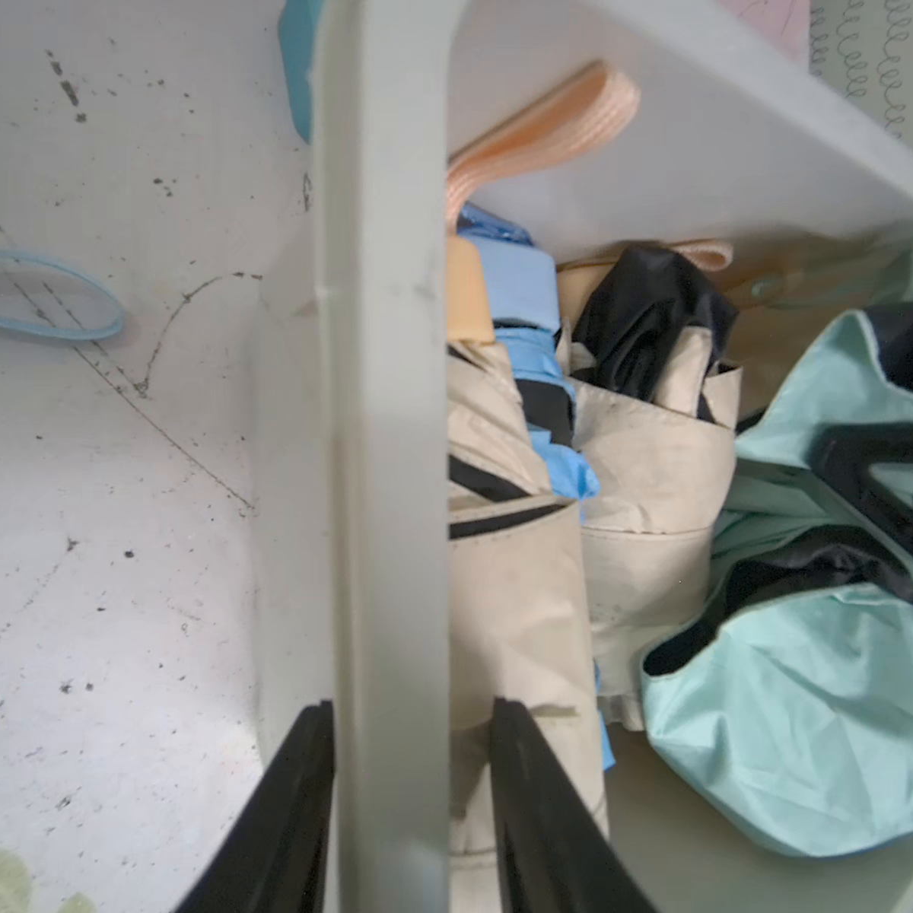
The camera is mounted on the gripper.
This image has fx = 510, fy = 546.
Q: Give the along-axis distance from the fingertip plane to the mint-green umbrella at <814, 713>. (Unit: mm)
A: 46mm
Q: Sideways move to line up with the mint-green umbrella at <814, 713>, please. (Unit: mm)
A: 127mm to the right
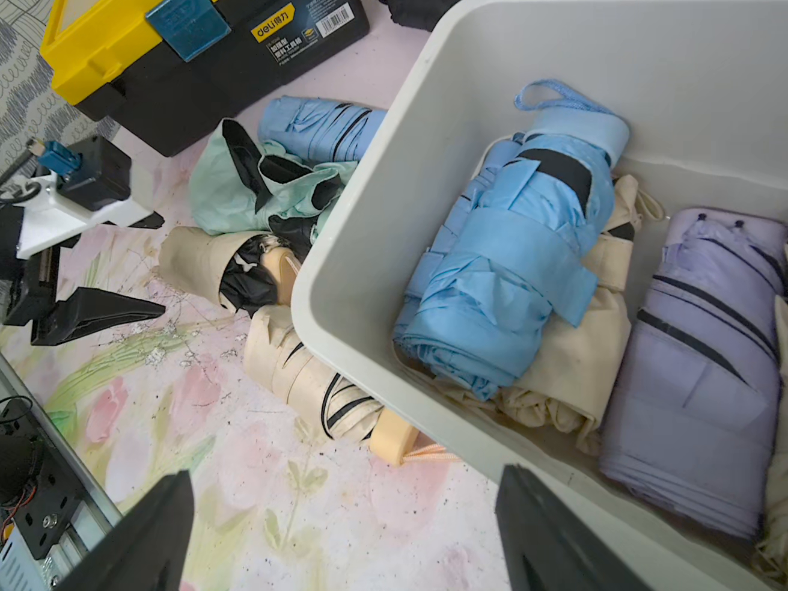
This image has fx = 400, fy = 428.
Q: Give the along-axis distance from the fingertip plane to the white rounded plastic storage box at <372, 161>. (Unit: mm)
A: 155mm
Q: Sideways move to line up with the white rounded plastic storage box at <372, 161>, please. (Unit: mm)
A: 15mm to the right
